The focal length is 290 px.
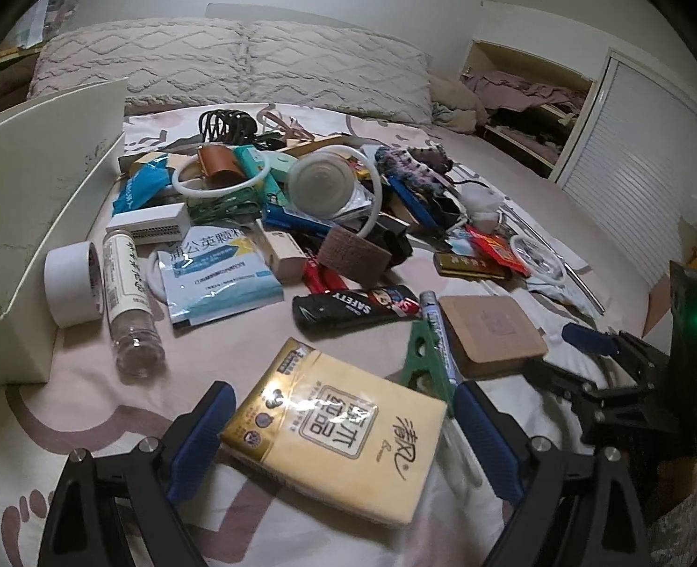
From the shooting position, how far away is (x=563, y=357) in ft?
0.595

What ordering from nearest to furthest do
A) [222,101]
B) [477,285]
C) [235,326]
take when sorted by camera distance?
1. [235,326]
2. [477,285]
3. [222,101]

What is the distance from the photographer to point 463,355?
157 millimetres

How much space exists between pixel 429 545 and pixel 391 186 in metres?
0.283

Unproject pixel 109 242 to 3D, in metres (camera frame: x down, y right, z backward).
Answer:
(-0.030, -0.150, -0.133)

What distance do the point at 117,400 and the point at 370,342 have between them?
136 millimetres

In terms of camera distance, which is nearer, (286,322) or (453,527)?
(453,527)

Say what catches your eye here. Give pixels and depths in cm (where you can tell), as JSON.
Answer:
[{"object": "clear bottle", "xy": [128, 302]}, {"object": "yellow tissue pack", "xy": [341, 429], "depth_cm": 9.0}, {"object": "green clip", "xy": [425, 359], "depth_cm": 13.4}, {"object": "marker pen", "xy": [439, 331], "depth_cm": 15.2}, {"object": "tape roll", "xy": [72, 283]}, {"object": "brown square box", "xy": [492, 333], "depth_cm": 17.1}]

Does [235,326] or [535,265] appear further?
[535,265]

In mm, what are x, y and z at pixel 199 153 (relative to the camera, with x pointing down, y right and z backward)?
(-112, -124, -201)

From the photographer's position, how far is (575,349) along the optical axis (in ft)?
0.628

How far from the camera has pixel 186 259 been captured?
161 millimetres

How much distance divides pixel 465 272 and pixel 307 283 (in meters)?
0.142

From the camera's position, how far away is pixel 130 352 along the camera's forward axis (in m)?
0.096

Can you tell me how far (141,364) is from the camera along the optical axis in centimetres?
10.2

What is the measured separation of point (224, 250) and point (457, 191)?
26.3cm

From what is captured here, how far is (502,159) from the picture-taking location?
3.245 feet

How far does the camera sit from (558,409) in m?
0.144
